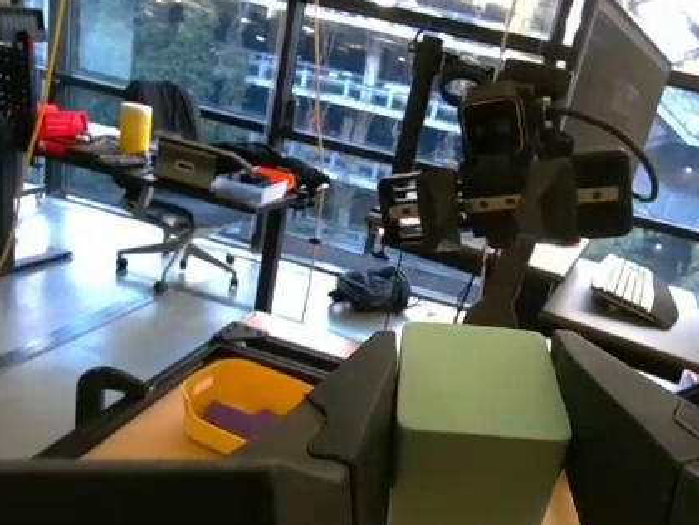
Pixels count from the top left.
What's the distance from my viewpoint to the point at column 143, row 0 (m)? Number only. 3.81
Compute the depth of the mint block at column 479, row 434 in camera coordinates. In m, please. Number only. 0.08
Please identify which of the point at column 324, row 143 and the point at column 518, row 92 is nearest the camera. point at column 518, row 92
